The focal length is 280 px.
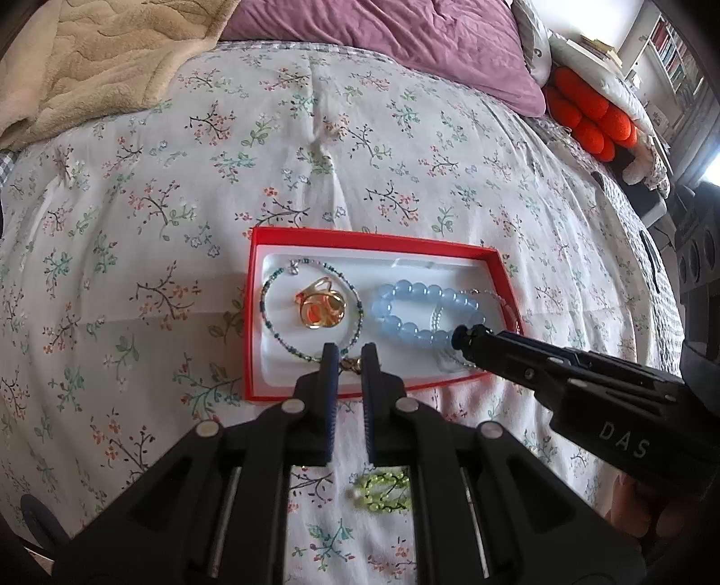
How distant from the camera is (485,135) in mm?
339

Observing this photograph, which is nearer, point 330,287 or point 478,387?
point 330,287

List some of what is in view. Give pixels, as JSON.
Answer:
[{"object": "green bead bracelet", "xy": [383, 490]}, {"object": "blue bead bracelet", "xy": [407, 293]}, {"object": "purple pillow", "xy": [405, 40]}, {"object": "thin teal bead bracelet", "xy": [263, 306]}]

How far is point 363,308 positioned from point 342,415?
0.072 metres

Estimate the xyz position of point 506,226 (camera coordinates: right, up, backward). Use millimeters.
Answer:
(189, 69, -288)

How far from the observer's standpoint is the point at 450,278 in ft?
0.624

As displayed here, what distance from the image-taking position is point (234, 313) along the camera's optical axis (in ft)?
0.564

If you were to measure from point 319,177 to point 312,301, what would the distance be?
140 millimetres

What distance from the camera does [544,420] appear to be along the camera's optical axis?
194mm

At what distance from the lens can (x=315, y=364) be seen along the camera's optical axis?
5.47 inches

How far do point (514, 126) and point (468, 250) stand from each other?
0.401m

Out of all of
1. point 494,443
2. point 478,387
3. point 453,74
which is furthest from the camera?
point 453,74

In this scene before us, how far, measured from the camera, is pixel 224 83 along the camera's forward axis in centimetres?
24.3

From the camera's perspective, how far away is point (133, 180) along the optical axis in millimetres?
200

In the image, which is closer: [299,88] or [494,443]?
[494,443]

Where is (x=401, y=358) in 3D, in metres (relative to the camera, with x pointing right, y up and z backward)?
(0.031, -0.044, -0.156)

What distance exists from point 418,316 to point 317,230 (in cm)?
8.2

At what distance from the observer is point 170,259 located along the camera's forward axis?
0.177 m
